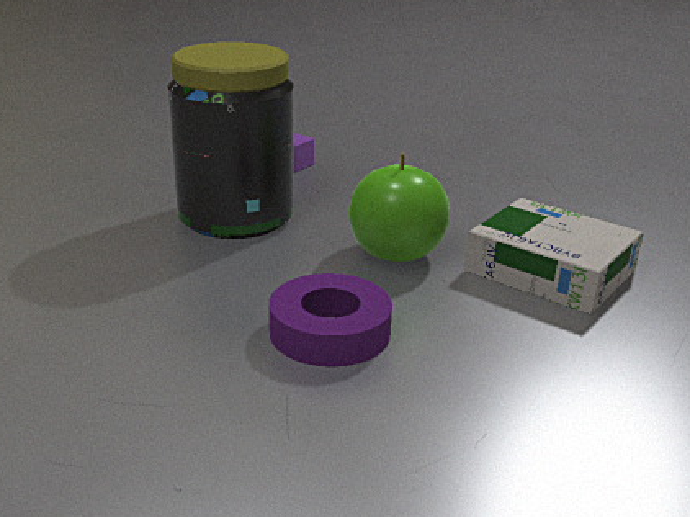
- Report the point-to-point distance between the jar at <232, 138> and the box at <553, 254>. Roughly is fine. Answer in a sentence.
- The distance separating the jar at <232, 138> and the box at <553, 254> is roughly 206 millimetres.
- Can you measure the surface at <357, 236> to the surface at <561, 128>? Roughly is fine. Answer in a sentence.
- distance from the surface at <357, 236> to the surface at <561, 128> is roughly 348 millimetres
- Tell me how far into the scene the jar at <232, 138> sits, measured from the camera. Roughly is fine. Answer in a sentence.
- The z-distance from the camera to the jar at <232, 138> is 511 millimetres.
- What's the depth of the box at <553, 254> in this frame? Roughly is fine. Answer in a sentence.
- The box at <553, 254> appears at a camera distance of 480 millimetres.
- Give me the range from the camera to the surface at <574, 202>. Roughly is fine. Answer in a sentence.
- The distance from the camera to the surface at <574, 202> is 623 millimetres.
